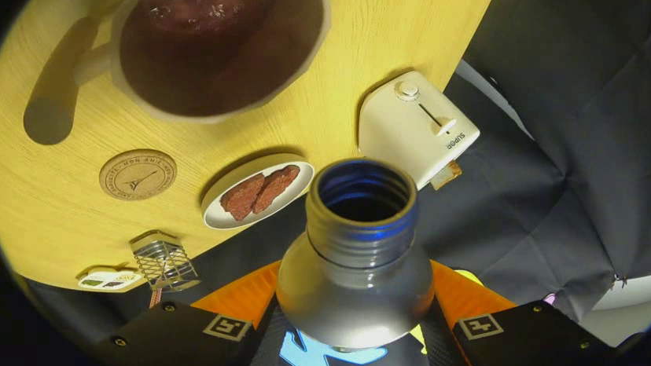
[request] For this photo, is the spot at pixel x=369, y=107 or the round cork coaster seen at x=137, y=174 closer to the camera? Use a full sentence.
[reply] Of the spot at pixel x=369, y=107 and the round cork coaster seen at x=137, y=174, the camera is closer to the round cork coaster seen at x=137, y=174.
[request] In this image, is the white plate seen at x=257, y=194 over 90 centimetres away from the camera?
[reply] nope
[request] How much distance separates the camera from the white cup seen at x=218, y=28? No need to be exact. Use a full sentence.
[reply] The white cup seen at x=218, y=28 is at a depth of 13 centimetres.
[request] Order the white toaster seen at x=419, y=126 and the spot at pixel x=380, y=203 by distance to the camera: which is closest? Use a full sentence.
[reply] Comparing the white toaster seen at x=419, y=126 and the spot at pixel x=380, y=203, the smaller distance from the camera belongs to the spot at pixel x=380, y=203.
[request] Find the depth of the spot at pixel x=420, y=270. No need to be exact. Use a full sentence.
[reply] The camera's distance to the spot at pixel x=420, y=270 comes out to 9 centimetres.
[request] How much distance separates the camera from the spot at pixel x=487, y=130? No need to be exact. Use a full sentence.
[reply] The camera sees the spot at pixel x=487, y=130 at a depth of 76 centimetres.
